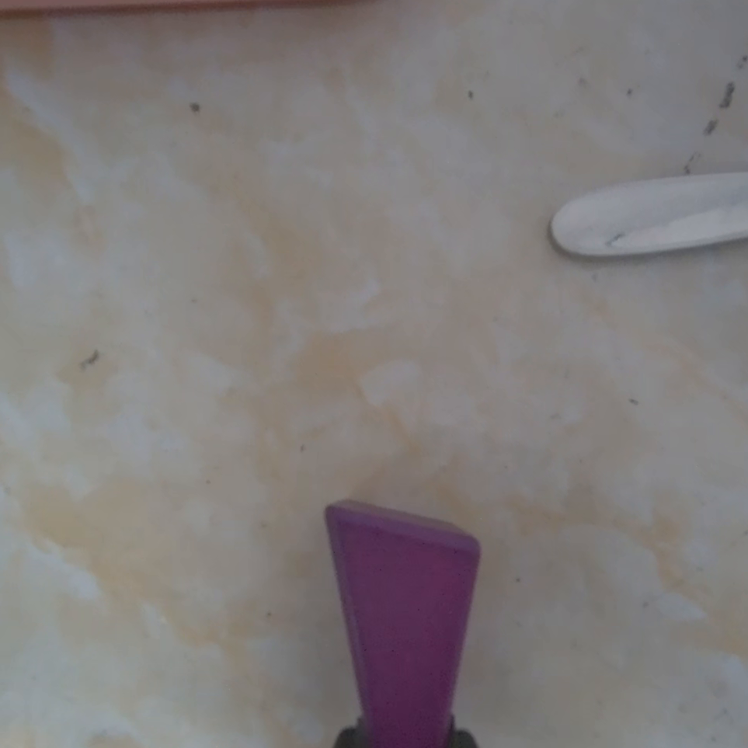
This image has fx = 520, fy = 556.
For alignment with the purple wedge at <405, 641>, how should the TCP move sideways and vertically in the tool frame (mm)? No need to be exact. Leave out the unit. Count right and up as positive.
(3, 21)
